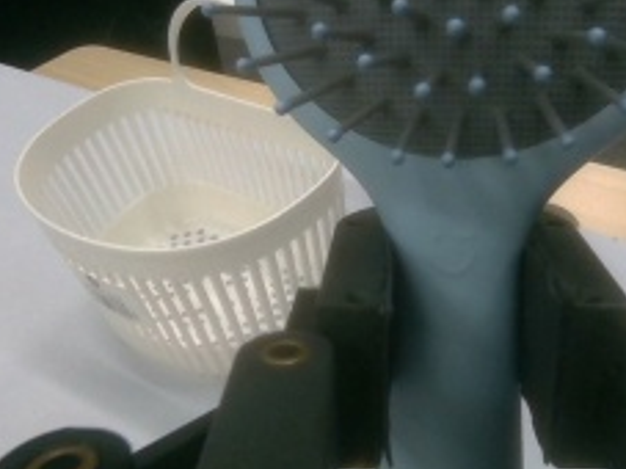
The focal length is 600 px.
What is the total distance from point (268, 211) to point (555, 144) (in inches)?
11.72

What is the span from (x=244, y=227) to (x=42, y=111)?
0.908ft

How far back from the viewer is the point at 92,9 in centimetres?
128.8

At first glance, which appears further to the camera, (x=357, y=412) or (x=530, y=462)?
(x=530, y=462)

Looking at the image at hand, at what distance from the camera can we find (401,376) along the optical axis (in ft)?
0.304

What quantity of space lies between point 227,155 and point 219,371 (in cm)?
12.6

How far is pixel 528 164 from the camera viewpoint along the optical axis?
3.19 inches

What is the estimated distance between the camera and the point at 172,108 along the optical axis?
35.9 cm

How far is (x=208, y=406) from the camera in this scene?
0.311 meters

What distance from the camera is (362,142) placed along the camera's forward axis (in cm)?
8.6

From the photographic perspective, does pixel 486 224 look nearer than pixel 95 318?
Yes

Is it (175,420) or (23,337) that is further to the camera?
(23,337)

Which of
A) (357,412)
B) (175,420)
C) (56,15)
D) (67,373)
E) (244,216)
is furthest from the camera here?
(56,15)

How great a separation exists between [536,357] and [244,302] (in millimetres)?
201

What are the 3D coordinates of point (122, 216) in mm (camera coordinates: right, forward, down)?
(-112, 379, -11)

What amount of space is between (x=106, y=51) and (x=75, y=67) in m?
0.044

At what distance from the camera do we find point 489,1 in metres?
0.075

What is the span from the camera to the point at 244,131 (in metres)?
0.338

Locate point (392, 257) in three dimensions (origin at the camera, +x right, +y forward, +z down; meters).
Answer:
(0.012, 0.091, 0.004)

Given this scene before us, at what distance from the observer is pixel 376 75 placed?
83 mm

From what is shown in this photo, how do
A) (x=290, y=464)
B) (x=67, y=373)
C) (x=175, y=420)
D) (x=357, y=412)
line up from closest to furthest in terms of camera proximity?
(x=290, y=464) < (x=357, y=412) < (x=175, y=420) < (x=67, y=373)

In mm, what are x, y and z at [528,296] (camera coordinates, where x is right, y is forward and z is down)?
(32, 86, 9)

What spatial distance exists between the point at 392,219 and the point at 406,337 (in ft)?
0.061
